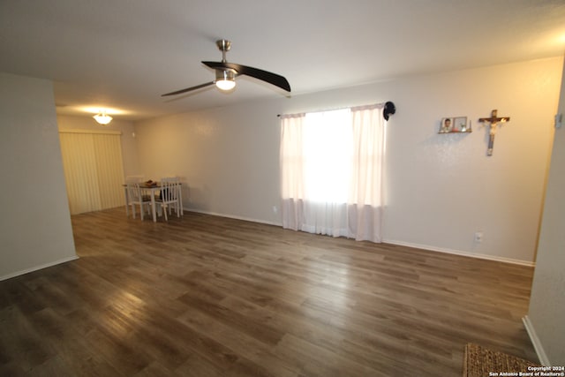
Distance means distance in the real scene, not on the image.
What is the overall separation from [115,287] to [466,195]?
14.9ft

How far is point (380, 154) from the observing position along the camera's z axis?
3.58 m

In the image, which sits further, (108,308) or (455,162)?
(455,162)

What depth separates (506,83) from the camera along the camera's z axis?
9.23 feet

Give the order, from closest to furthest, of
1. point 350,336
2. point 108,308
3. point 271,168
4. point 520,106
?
point 350,336 → point 108,308 → point 520,106 → point 271,168

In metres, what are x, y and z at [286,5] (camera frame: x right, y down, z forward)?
(0.03, -1.32, 1.67)

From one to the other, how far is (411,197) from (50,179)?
16.8ft

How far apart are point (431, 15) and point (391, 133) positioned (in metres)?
1.86

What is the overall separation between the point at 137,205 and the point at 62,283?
4.35 m

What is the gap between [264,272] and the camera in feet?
9.46

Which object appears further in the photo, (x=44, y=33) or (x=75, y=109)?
(x=75, y=109)

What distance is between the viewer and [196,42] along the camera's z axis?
2.19 meters

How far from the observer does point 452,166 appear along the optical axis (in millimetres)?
3180

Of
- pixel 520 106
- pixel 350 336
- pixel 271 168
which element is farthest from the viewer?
pixel 271 168

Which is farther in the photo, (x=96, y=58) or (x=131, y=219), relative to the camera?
(x=131, y=219)

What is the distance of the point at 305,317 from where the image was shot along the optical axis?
6.76ft

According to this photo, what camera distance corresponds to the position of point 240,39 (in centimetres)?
214

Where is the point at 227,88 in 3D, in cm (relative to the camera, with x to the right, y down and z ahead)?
(-52, -94, 218)

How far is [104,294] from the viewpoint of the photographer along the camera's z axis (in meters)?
2.46

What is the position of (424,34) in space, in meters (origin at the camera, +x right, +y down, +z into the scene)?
(1.30, -1.40, 2.10)

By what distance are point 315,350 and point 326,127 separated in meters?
3.26

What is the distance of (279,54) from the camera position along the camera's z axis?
2486 mm

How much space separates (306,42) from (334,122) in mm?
1835
